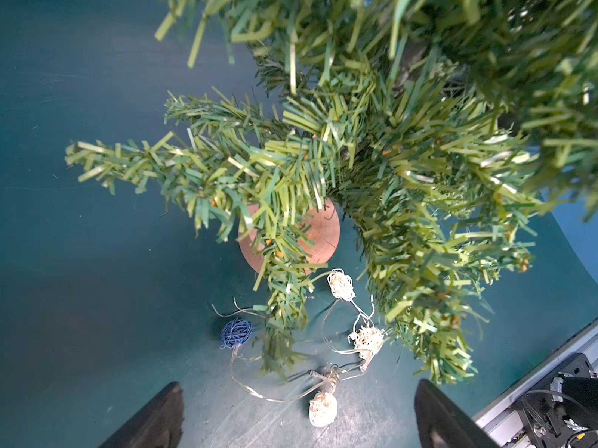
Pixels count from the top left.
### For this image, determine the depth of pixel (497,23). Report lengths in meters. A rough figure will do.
0.08 m

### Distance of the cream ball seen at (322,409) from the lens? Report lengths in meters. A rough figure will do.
0.24 m

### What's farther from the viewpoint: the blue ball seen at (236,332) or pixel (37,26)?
Pixel (37,26)

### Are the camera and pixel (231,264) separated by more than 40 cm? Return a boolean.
False

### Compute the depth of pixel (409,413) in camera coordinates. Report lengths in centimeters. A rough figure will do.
28 cm

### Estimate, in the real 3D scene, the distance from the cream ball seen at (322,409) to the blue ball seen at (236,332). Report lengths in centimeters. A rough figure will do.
11 cm

